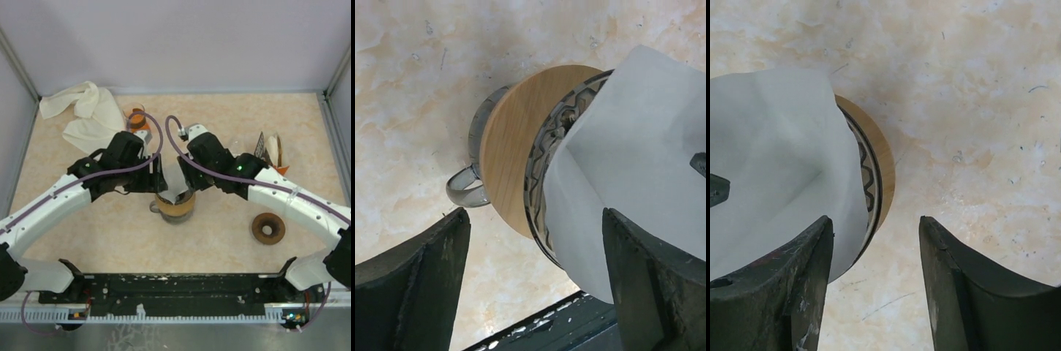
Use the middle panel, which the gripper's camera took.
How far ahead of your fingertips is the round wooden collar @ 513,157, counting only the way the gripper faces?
About 5.2 cm
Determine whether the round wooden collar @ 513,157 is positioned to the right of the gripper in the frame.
No
